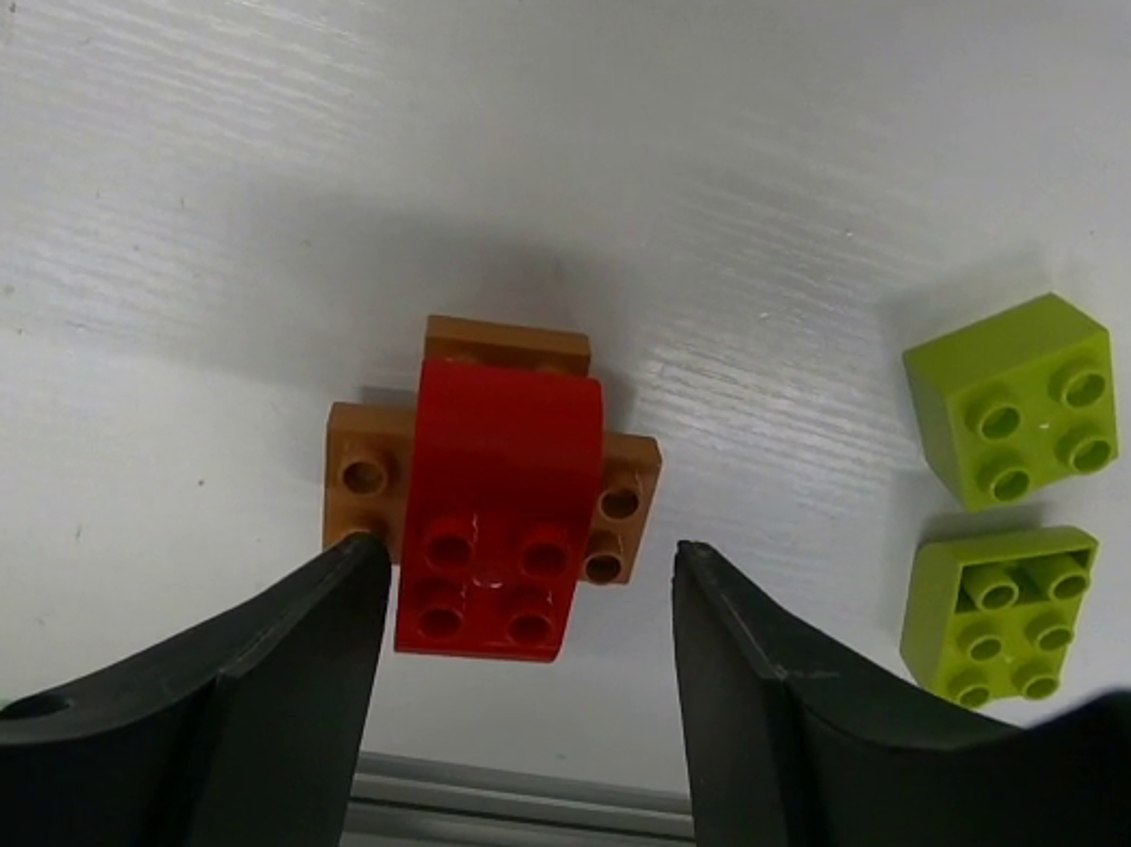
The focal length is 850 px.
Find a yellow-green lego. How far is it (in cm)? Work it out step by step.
Position in the image: (1013, 394)
Edge pixels: (988, 318), (1049, 482)
Apparent size = √((1049 − 988)² + (482 − 318)²) = 175 px
Actual size ≈ 3.6 cm
Distance from the camera = focal length × actual size / apparent size = 850 × 3.6 / 175 = 17.5 cm
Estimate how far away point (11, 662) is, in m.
0.203
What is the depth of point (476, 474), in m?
0.141
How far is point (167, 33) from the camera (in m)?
0.134
